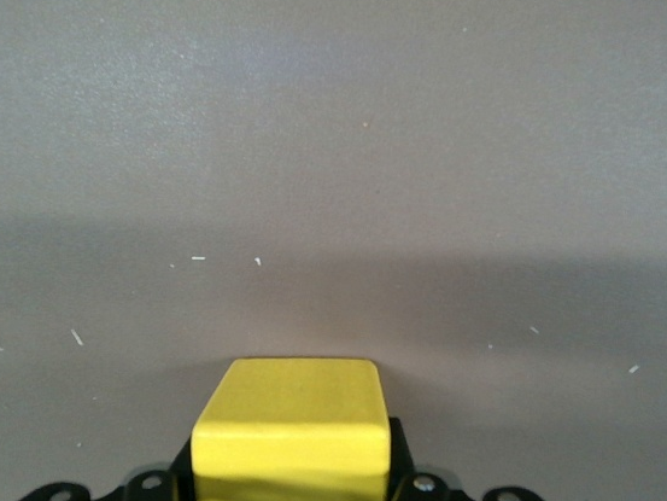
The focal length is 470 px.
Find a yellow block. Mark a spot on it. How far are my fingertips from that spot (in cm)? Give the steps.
Where the fingertips would meet: pixel (303, 443), depth ≈ 16.4 cm
Yellow block: pixel (292, 433), depth ≈ 11.7 cm
Ahead = object depth - fingertip depth = 11.7 - 16.4 = -4.7 cm
Right of the fingertips ≈ 0.0 cm
Down from the fingertips ≈ -1.9 cm
Total distance = sqrt(ahead^2 + right^2 + down^2) = sqrt((-4.7)^2 + 0.0^2 + (-1.9)^2) = 5.1 cm
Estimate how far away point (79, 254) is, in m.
0.160
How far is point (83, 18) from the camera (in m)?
0.146
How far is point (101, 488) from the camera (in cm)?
17.7
